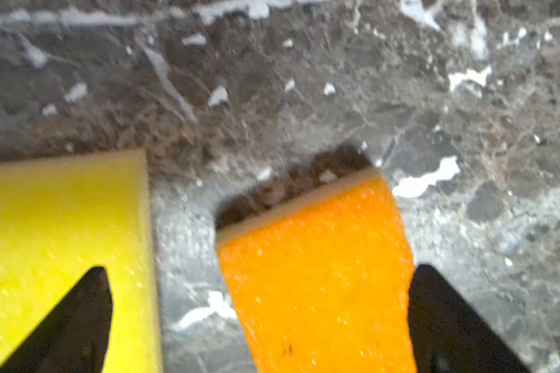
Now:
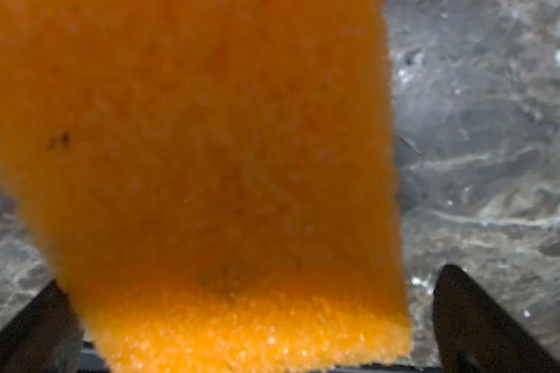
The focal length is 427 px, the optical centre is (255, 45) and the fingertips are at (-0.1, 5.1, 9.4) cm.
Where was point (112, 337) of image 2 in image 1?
out of view
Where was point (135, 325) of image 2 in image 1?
out of view
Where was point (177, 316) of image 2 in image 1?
out of view
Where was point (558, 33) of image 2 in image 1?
[501, 250]
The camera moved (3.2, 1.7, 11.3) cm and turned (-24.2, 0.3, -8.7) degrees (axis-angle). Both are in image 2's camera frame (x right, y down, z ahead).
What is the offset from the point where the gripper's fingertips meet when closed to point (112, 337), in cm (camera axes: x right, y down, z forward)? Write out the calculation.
In image 1: out of view, so can't triangulate
Depth by eye ≈ 8.4 cm
Right of the camera ≈ -2.8 cm
Down from the camera ≈ 5.4 cm
From the fingertips = (right, down, depth) - fingertips = (-2.8, 5.4, 8.4) - (-0.1, 5.1, 9.4) = (-2.7, 0.3, -1.0) cm
Between the fingers? maybe
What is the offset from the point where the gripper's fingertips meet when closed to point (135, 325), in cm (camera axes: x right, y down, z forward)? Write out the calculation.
In image 1: out of view, so can't triangulate
Depth by eye ≈ 8.2 cm
Right of the camera ≈ -2.3 cm
Down from the camera ≈ 5.1 cm
From the fingertips = (right, down, depth) - fingertips = (-2.3, 5.1, 8.2) - (-0.1, 5.1, 9.4) = (-2.2, 0.0, -1.2) cm
Between the fingers? maybe
